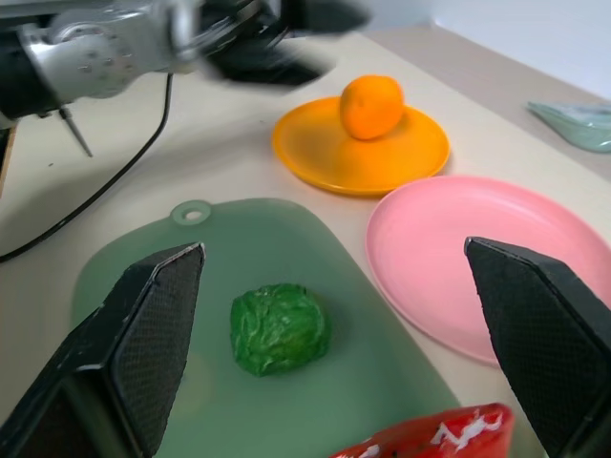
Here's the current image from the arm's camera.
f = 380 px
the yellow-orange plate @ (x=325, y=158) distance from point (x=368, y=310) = 0.20 meters
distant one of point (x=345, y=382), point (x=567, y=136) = point (x=567, y=136)
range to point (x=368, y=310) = 0.28 meters
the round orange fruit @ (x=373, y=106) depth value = 0.41 meters
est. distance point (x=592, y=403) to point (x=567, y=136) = 0.51 meters
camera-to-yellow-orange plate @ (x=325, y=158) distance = 0.42 meters
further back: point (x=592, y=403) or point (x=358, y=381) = point (x=358, y=381)
